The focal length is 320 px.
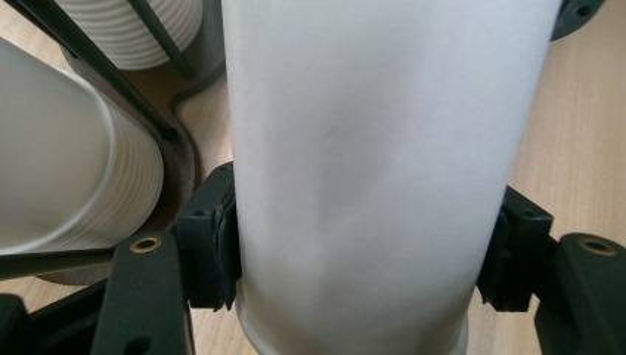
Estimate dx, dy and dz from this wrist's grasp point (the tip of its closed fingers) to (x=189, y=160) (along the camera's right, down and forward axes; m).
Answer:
(-0.077, -0.011, 0.062)

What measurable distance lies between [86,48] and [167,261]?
0.279ft

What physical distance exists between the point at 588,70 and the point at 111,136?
0.918ft

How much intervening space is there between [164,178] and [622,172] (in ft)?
0.887

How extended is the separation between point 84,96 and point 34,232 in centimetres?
5.1

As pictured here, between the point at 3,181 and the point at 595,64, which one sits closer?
the point at 3,181

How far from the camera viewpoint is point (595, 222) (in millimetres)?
188

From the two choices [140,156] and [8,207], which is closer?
[8,207]

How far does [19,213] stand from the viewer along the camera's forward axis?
0.099 m

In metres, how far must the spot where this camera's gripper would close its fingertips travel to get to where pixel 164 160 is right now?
0.109

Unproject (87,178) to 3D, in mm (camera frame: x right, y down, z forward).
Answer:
(-80, 0, 113)

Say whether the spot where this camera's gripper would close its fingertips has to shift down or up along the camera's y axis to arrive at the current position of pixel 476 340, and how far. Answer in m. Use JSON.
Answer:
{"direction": "down", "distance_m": 0.086}

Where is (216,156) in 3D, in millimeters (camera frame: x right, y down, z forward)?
(-56, -13, 185)

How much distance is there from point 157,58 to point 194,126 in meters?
0.042

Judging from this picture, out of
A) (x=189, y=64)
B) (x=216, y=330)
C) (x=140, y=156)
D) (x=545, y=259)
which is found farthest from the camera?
(x=189, y=64)

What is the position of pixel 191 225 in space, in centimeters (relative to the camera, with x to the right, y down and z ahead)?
(-2.5, 1.0, 6.6)

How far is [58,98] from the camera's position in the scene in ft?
0.336

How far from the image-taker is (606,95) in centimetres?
20.7

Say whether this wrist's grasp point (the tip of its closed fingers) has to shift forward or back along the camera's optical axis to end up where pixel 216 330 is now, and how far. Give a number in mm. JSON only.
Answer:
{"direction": "forward", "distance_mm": 53}

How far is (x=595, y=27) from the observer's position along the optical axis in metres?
0.218

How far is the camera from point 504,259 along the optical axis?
0.067 metres

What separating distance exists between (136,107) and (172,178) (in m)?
0.045

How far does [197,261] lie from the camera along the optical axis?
0.221 feet

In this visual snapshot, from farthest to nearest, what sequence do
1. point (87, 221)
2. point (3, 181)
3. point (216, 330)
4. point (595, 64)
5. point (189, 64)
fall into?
point (595, 64), point (189, 64), point (216, 330), point (87, 221), point (3, 181)

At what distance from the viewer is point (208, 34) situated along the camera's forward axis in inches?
7.48

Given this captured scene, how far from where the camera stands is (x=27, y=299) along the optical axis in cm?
16.4

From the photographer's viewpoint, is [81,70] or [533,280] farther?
[81,70]
